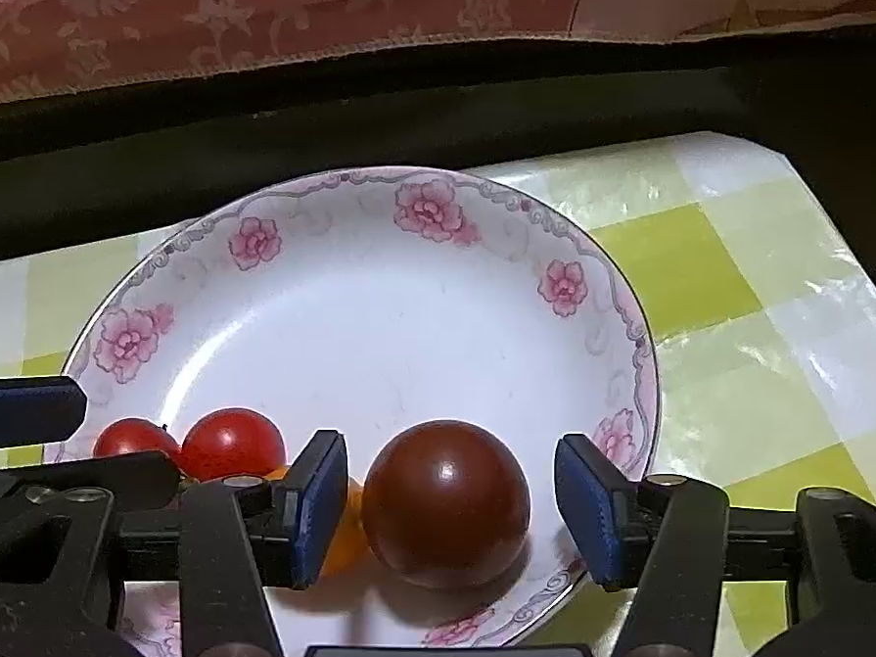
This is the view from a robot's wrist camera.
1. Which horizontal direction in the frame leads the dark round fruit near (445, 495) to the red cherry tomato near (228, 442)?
left
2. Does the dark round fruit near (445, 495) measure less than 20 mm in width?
no
